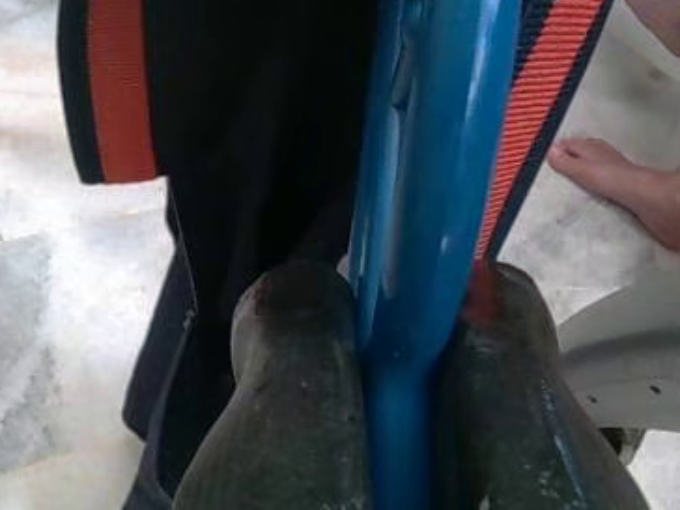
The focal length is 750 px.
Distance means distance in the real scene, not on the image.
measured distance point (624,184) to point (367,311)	1.024 meters
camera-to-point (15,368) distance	0.744 meters
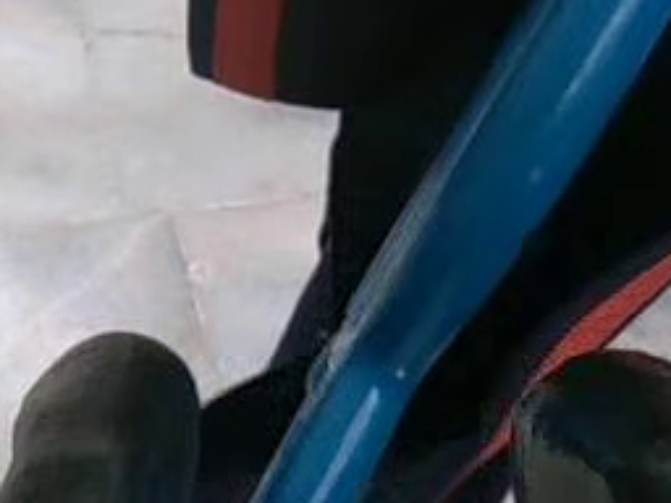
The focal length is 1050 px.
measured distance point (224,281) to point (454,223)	0.776 meters
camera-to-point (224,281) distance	0.866 meters
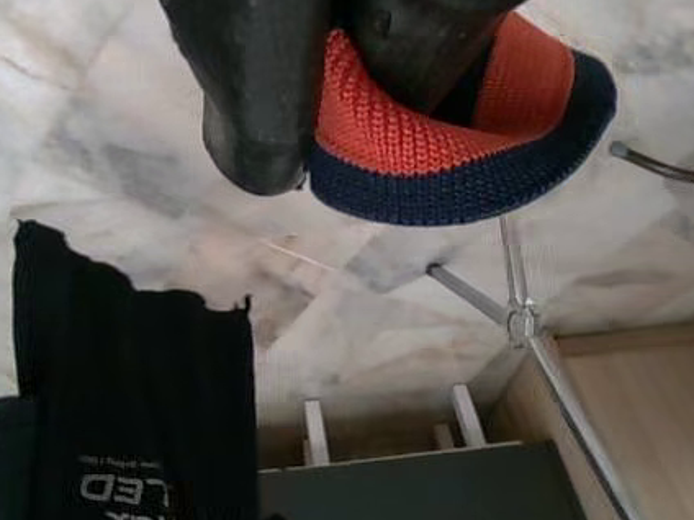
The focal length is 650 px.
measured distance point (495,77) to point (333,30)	0.018 meters
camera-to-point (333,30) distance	0.068 meters
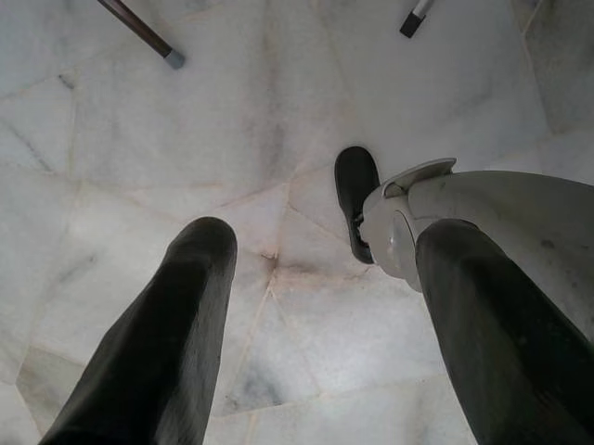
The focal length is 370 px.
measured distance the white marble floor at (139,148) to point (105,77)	0.124 meters
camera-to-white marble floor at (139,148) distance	0.607 meters
